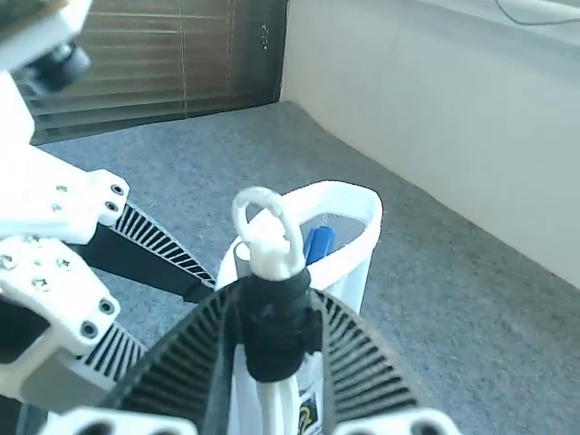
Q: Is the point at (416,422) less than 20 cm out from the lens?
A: Yes.
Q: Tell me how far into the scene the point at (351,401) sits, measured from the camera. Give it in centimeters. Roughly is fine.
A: 8 cm.
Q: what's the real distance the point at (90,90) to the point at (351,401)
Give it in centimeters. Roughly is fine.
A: 74 cm.
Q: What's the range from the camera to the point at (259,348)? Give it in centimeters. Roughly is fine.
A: 11 cm.
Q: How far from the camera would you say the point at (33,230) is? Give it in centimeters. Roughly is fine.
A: 13 cm.
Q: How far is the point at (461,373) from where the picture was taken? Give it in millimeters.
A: 376 mm.
